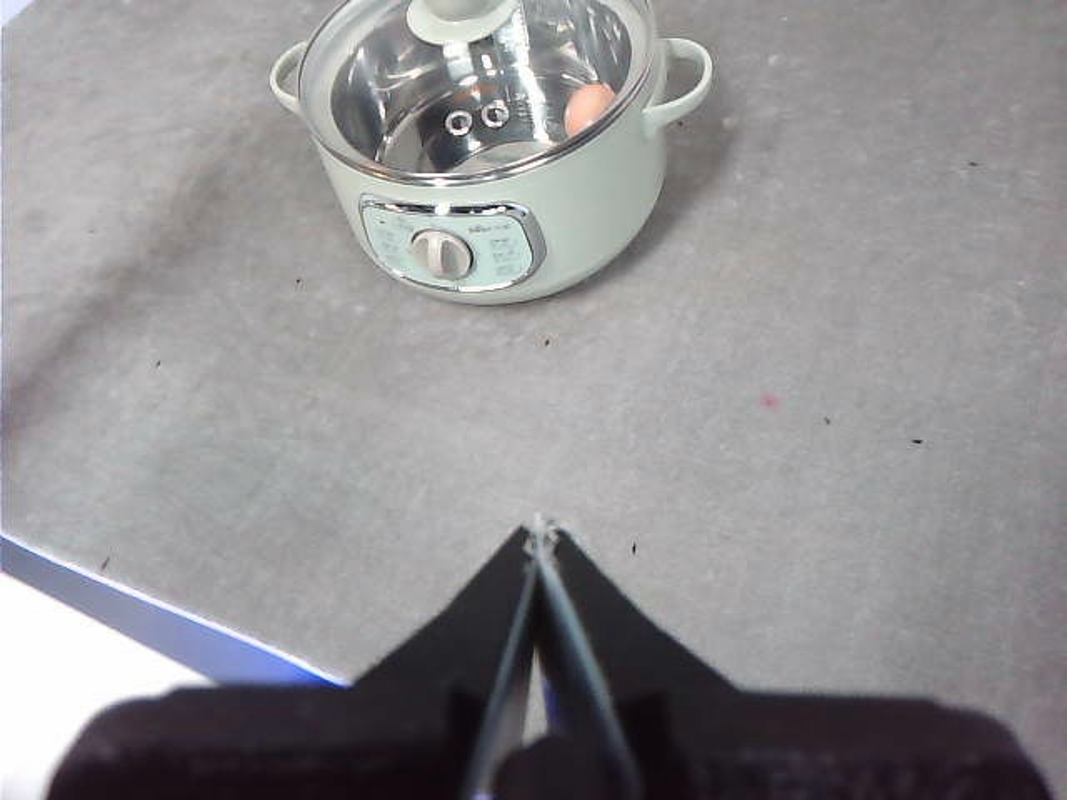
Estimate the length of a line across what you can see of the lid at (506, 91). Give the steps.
Real size ~ 22.4 cm
Opposite edges: (299, 91), (636, 91)
Size in the image = 636 - 299 = 337 px
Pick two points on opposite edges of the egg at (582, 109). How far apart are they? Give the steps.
Real size ~ 4.3 cm
Opposite edges: (565, 127), (606, 85)
Size in the image = sqrt((606 - 565)**2 + (127 - 85)**2) = 59 px
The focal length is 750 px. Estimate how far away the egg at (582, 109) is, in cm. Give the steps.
Distance = focal length * real size / size in the image = 750 * 4.3 / 59 = 54.7 cm
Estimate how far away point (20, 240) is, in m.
0.67
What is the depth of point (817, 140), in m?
0.59
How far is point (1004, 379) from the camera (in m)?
0.47
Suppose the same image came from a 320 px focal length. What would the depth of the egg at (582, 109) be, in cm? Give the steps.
Distance = focal length * real size / size in the image = 320 * 4.3 / 59 = 23.3 cm
